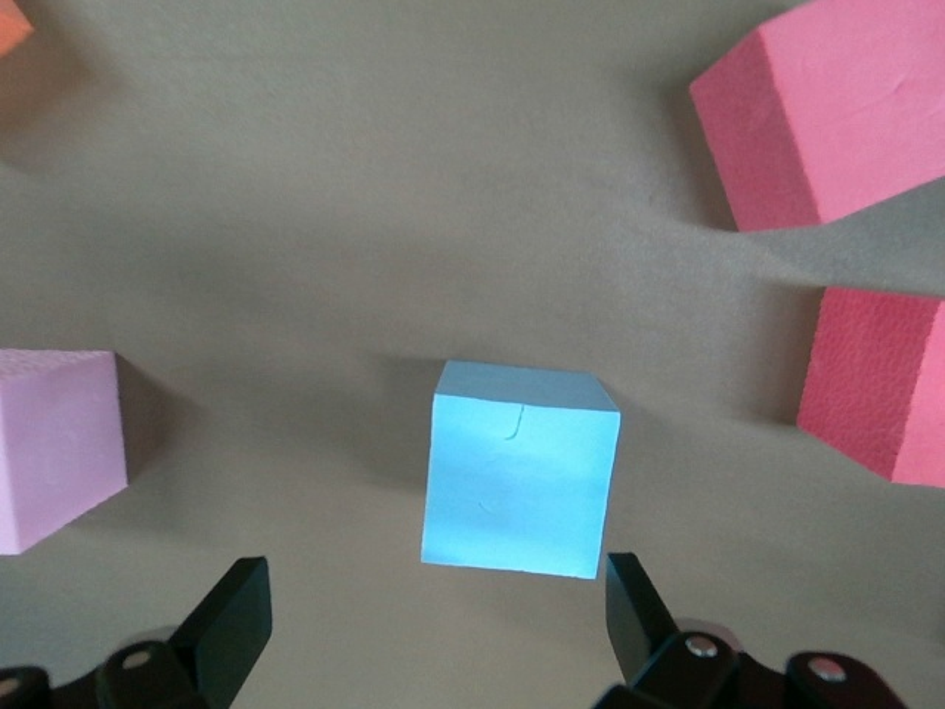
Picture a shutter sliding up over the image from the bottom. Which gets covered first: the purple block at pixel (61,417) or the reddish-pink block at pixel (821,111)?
the purple block
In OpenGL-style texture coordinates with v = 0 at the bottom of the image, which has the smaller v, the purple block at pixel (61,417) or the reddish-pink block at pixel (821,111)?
the purple block
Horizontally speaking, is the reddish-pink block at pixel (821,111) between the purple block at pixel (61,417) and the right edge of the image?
yes
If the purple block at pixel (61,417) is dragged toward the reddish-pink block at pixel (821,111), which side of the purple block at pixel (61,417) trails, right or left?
left
